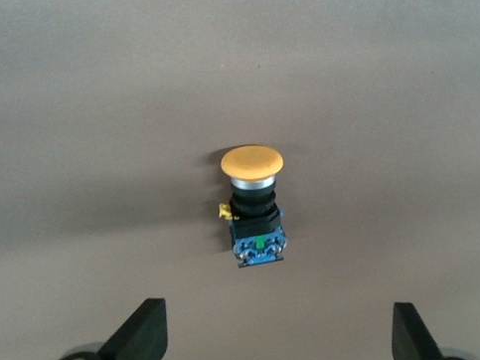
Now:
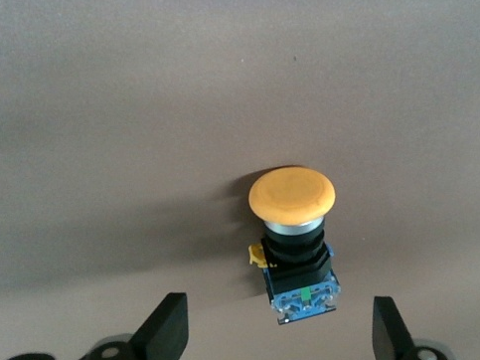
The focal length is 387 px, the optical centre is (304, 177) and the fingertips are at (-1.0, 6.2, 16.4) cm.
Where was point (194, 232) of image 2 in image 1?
[172, 194]
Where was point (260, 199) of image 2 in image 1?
[228, 161]
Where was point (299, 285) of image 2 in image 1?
[255, 233]
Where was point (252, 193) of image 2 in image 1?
[224, 159]
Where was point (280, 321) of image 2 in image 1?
[240, 265]
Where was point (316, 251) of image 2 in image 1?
[268, 207]
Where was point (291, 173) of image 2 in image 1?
[253, 148]
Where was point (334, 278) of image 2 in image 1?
[282, 231]
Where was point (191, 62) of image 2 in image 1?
[178, 64]
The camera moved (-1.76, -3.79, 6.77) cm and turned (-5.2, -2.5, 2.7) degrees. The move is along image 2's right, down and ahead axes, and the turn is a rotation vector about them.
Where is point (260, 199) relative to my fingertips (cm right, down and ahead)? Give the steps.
Match in image 1: (228, 161)
Lens distortion: small
Corrected for the turn = (228, 161) rotated by (5.2, 2.5, -2.7) degrees = (243, 129)
Parallax in y = 129 − 199 = -70 px
Pixels from centre = 129 − 177 = -48 px
Depth = (focal length × move down − pixels from centre × move ahead) ÷ parallax = (387 × (-3.79) − (-48) × 6.77) ÷ (-70) = (-1466.73 − (-324.96)) ÷ (-70) = -1141.77 ÷ (-70) = 16.3 cm
Right of the camera = (x − centre x) × depth ÷ focal length = (260 − 304) × 16.3 ÷ 387 = -1.9 cm
Down from the camera = (y − centre y) × depth ÷ focal length = (199 − 177) × 16.3 ÷ 387 = 0.9 cm
From the fingertips = (right, down, depth) − fingertips = (-1.9, 0.9, 16.3) − (-1.0, 6.2, 16.4) = (-0.9, -5.3, -0.1) cm
Would the fingertips close on that exact spot? no
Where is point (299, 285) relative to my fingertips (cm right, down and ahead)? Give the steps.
Match in image 1: (255, 233)
Lens distortion: small
Corrected for the turn = (255, 233) rotated by (5.2, 2.5, -2.7) degrees = (274, 199)
Parallax in y = 199 − 285 = -86 px
Pixels from centre = 199 − 177 = 22 px
Depth = (focal length × move down − pixels from centre × move ahead) ÷ parallax = (387 × (-3.79) − 22 × 6.77) ÷ (-86) = (-1466.73 − 148.94) ÷ (-86) = -1615.67 ÷ (-86) = 18.8 cm
Right of the camera = (x − centre x) × depth ÷ focal length = (299 − 304) × 18.8 ÷ 387 = -0.2 cm
Down from the camera = (y − centre y) × depth ÷ focal length = (285 − 177) × 18.8 ÷ 387 = 5.2 cm
From the fingertips = (right, down, depth) − fingertips = (-0.2, 5.2, 18.8) − (-1.0, 6.2, 16.4) = (0.8, -1.0, 2.4) cm
Would the fingertips close on that exact spot? no
